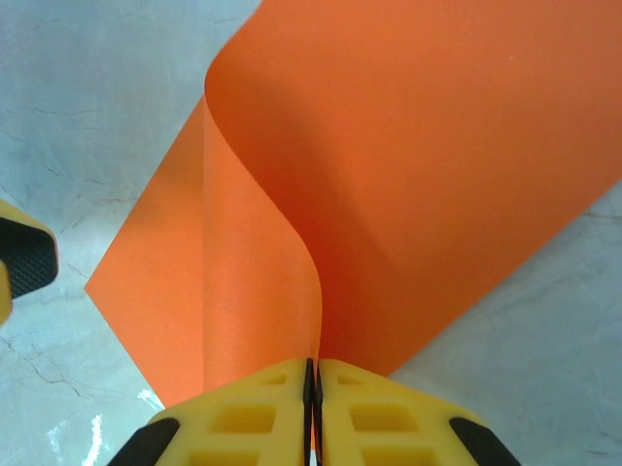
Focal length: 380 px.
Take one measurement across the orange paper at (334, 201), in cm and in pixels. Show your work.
True size ≈ 12.9 cm
Opposite edges: (139, 201), (591, 201)
Apparent size = 591 - 139 = 452 px
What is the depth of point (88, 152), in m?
0.14
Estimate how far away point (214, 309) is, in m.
0.12
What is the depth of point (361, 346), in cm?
10.0
